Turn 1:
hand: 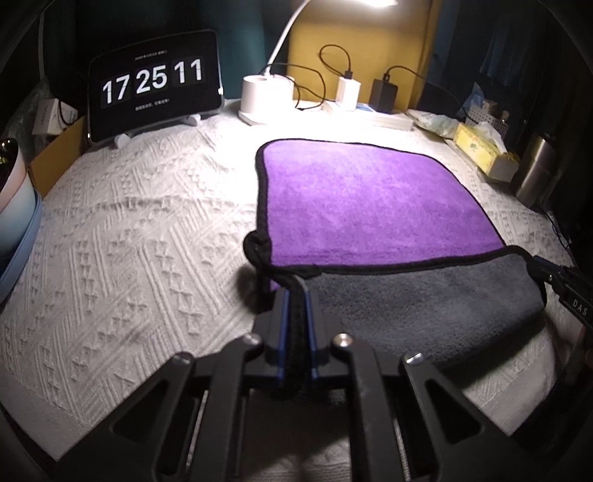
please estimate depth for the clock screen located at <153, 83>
Around 26.0cm.
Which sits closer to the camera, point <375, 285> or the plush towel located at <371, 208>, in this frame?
The closer one is point <375, 285>.
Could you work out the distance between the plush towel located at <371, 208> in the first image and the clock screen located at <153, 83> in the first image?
Roughly 38.9cm in a straight line.
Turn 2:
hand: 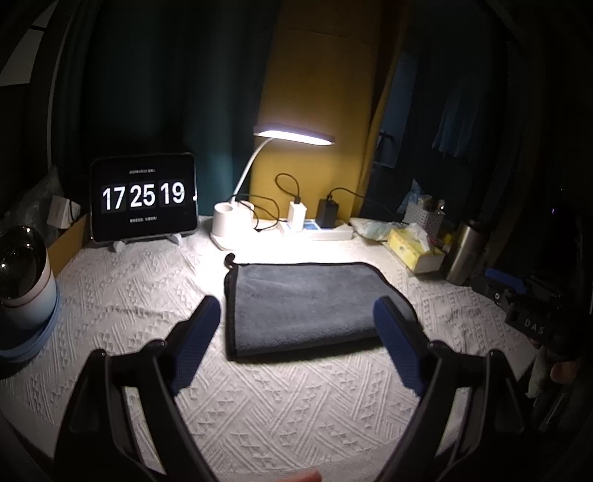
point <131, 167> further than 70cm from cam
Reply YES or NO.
NO
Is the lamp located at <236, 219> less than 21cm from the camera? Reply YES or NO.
NO
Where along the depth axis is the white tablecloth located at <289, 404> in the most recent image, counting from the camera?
I'd estimate 20.1cm.
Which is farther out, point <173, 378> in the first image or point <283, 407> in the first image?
It's point <283, 407> in the first image.
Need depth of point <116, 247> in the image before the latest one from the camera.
About 15.0cm from the camera.
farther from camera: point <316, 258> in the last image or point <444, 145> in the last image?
It would be point <444, 145> in the last image.
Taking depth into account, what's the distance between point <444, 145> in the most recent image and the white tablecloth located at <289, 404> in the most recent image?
It comes to 210.1cm.
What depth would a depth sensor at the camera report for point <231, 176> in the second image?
I'd estimate 51.2cm.
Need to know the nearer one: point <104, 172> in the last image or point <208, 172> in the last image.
Going with point <104, 172> in the last image.
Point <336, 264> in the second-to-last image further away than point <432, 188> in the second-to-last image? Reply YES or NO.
NO
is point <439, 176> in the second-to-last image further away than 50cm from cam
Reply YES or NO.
NO
